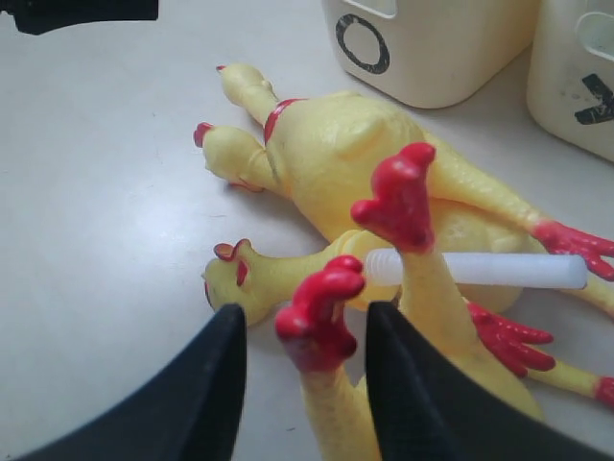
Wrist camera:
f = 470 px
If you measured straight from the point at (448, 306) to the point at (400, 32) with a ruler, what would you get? 25.5 centimetres
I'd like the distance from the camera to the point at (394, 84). 41.5 centimetres
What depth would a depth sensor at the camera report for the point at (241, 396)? 11.0 centimetres
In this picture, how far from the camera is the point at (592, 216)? 33.8 centimetres
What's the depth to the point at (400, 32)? 36.1 centimetres
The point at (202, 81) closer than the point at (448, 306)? No
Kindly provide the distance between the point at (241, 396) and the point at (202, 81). 45.2 centimetres
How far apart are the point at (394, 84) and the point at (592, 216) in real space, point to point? 18.6 centimetres
